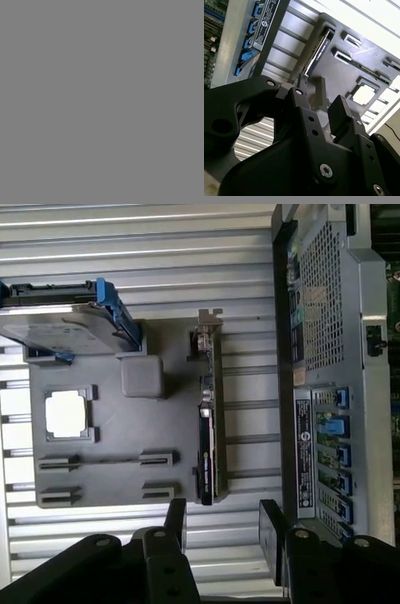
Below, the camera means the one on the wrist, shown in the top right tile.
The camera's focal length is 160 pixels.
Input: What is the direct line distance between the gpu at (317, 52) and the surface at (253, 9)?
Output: 4.8 inches.
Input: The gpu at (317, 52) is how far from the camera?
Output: 10.6 inches.
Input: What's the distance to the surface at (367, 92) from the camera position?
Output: 14.4 inches.
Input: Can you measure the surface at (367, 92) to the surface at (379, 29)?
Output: 5.4 inches.
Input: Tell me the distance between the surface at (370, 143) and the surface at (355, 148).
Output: 0.4 inches.
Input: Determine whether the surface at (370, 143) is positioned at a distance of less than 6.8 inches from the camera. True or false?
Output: True.
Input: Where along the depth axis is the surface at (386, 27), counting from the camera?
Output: 12.2 inches.
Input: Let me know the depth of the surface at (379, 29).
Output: 12.3 inches.
